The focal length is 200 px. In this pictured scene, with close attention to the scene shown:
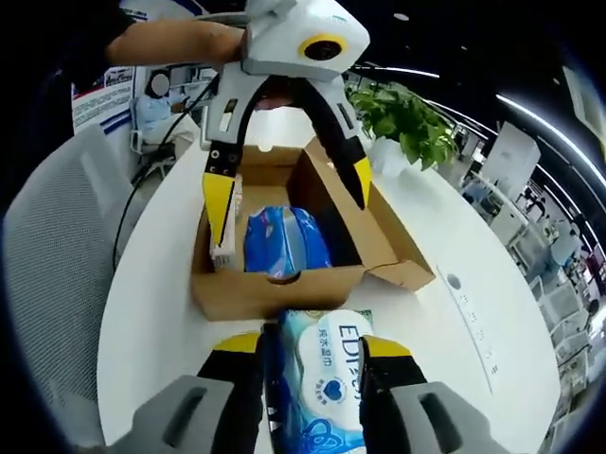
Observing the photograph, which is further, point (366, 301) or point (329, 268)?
point (366, 301)

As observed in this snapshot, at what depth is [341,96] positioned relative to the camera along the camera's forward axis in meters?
0.135

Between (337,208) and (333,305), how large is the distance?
11.5cm

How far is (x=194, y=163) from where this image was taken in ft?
1.383

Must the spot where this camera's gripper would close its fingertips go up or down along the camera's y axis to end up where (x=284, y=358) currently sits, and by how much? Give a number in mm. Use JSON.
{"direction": "down", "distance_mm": 46}

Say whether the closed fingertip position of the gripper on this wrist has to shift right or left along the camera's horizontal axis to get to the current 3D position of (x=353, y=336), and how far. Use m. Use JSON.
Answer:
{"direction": "right", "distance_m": 0.025}

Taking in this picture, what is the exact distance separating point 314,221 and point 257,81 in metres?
0.194

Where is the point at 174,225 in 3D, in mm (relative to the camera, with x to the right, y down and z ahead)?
(-226, -28, 272)

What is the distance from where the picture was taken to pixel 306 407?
0.108 metres

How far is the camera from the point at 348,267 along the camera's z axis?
0.572ft

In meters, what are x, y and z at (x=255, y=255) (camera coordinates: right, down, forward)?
(-0.066, 0.015, 0.227)

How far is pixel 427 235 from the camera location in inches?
16.58

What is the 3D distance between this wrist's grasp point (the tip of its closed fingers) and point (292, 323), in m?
0.049

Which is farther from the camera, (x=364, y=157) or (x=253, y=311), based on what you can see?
(x=253, y=311)

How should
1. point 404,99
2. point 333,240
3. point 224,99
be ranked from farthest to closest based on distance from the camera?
point 404,99 → point 333,240 → point 224,99

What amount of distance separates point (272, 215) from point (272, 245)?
0.164 feet

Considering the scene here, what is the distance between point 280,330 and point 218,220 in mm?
114

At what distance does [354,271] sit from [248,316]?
12.2 centimetres

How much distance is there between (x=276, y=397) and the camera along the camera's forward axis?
0.149 meters

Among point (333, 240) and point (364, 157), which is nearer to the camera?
point (364, 157)

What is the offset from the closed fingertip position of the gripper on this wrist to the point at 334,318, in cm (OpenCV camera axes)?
(0.9, 1.2, 4.0)

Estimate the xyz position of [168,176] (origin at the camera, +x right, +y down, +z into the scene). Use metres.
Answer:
(-0.339, -0.157, 0.363)

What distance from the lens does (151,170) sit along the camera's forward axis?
1.500 m

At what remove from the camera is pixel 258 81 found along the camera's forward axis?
4.01 inches

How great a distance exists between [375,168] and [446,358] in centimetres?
59.7

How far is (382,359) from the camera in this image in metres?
0.073

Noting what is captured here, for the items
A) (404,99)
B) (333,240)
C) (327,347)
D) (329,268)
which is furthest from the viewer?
(404,99)
